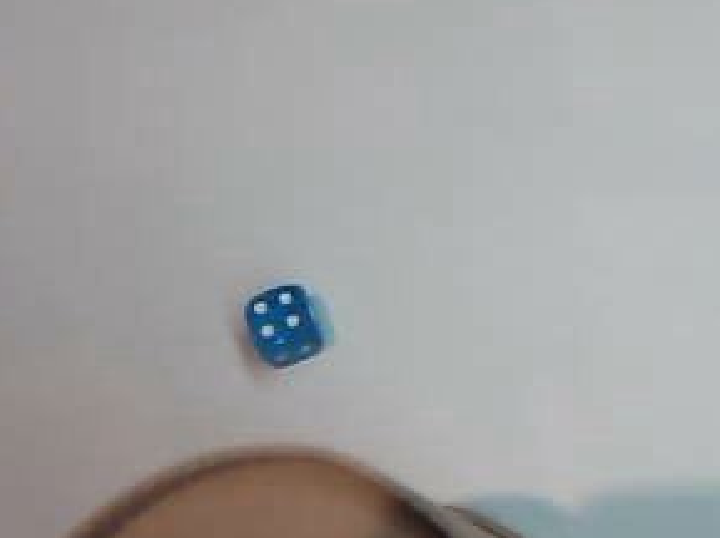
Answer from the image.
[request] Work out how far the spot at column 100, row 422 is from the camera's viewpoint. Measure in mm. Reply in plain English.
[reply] In this image, the depth of the spot at column 100, row 422 is roughly 231 mm.
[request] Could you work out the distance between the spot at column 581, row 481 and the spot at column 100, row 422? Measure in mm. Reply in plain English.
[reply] The spot at column 100, row 422 lies at a distance from the spot at column 581, row 481 of about 93 mm.
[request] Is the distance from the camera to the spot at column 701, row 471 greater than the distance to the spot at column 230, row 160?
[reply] No
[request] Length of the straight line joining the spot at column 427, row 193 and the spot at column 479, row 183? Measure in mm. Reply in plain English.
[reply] The 3D distance between the spot at column 427, row 193 and the spot at column 479, row 183 comes to 11 mm.
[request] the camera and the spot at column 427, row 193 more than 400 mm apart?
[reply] No
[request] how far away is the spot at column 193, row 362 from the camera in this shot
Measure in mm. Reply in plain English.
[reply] The spot at column 193, row 362 has a depth from the camera of 232 mm.
